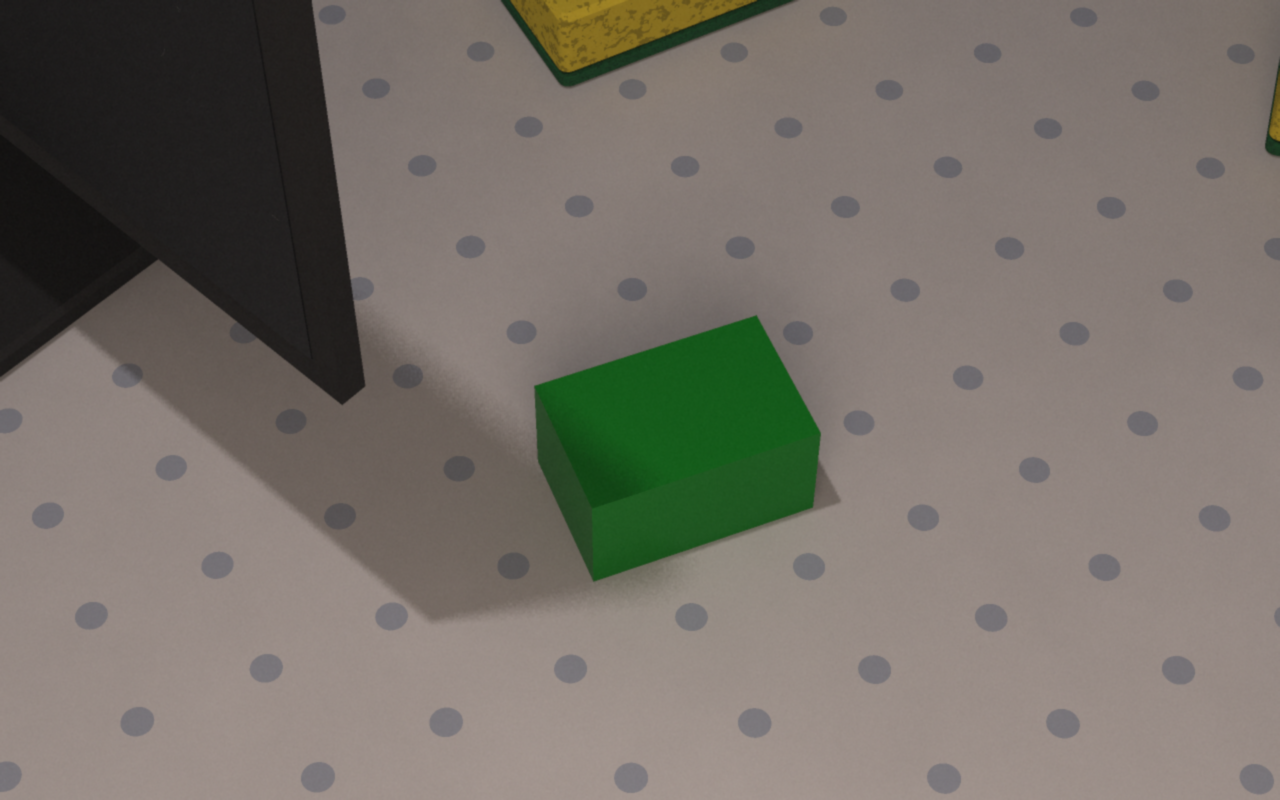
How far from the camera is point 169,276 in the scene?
31.02 inches

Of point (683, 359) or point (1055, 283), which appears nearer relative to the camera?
point (683, 359)

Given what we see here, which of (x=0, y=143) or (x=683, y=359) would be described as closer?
(x=683, y=359)

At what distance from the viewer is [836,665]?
706 mm

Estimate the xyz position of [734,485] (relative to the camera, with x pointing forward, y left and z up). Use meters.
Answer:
(0.711, -0.027, -0.024)

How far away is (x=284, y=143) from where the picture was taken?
21.82 inches

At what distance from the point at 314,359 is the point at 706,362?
5.59 inches

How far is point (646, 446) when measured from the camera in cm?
70.4

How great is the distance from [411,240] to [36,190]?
11.9 cm

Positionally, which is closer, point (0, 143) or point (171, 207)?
point (171, 207)

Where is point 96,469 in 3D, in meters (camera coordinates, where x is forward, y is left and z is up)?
(0.744, 0.160, -0.020)

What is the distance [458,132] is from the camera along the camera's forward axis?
824 millimetres

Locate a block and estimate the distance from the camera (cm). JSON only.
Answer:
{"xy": [676, 447], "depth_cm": 70.4}

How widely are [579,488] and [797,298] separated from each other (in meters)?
0.120

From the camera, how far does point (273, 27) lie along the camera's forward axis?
523 millimetres

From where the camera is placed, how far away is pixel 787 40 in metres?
0.849

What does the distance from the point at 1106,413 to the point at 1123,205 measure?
0.274 feet

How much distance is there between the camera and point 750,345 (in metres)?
0.725
